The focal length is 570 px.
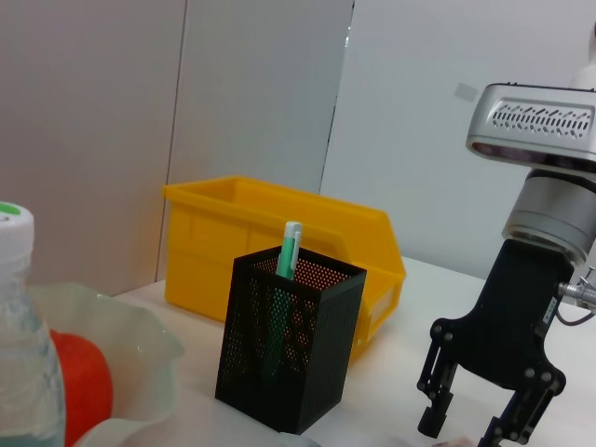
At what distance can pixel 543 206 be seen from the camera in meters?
0.348

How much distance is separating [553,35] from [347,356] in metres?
0.596

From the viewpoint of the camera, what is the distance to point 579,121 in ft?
1.017

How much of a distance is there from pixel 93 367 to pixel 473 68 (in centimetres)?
69.7

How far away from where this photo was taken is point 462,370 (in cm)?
53.8

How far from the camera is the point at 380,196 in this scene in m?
0.926

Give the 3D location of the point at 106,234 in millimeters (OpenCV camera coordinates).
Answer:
(-174, 8, 536)

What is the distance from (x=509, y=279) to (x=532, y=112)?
0.101 metres

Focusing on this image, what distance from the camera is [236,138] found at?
69.1cm

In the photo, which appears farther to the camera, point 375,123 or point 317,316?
point 375,123

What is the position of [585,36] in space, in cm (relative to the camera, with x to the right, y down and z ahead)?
(39.6, -25.5, 77.2)

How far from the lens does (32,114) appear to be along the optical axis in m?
0.432

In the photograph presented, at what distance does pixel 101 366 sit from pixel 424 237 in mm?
648

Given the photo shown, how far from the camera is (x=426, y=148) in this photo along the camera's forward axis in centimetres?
88.3

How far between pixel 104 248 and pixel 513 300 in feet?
1.202

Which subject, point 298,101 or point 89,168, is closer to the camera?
point 89,168

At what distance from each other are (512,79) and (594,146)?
0.560m

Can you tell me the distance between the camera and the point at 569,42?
0.780 meters

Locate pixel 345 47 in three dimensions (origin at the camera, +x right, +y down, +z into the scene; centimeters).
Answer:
(8.6, -28.3, 90.2)

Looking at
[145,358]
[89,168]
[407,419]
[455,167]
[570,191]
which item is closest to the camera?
[570,191]

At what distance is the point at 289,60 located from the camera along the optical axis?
2.480 ft

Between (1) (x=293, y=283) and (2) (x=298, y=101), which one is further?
(2) (x=298, y=101)

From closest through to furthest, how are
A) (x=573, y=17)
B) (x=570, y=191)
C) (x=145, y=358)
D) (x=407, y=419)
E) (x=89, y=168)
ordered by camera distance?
(x=570, y=191), (x=145, y=358), (x=407, y=419), (x=89, y=168), (x=573, y=17)
